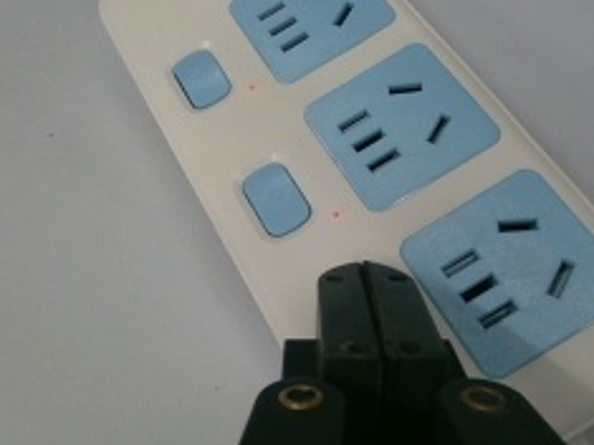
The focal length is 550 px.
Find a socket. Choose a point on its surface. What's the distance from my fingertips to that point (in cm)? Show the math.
Where the fingertips would meet: at (348, 299), depth ≈ 11.2 cm
Socket: at (516, 261), depth ≈ 11.0 cm
Ahead = object depth - fingertip depth = 11.0 - 11.2 = -0.2 cm
Right of the fingertips ≈ 3.4 cm
Down from the fingertips ≈ -0.8 cm
Straight-line distance = √(ahead² + right² + down²) = √((-0.2)² + 3.4² + (-0.8)²) = 3.5 cm
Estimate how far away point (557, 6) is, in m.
0.160
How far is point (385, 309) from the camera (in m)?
0.084
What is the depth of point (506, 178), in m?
0.116
